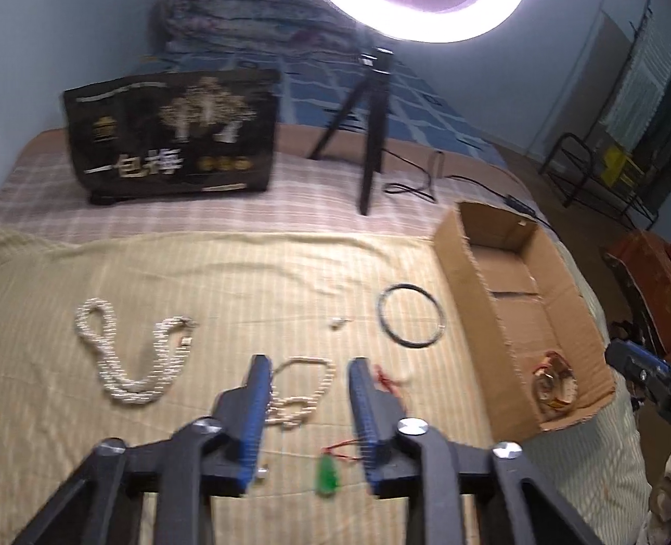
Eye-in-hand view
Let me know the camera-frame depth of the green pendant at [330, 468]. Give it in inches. 7.9
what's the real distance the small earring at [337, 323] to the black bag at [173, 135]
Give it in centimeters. 25.2
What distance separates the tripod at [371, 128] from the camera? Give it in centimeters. 35.2
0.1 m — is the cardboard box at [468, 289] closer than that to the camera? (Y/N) N
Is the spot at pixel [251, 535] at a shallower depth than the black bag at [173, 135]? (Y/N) Y
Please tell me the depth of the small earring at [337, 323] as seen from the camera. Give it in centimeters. 28.0
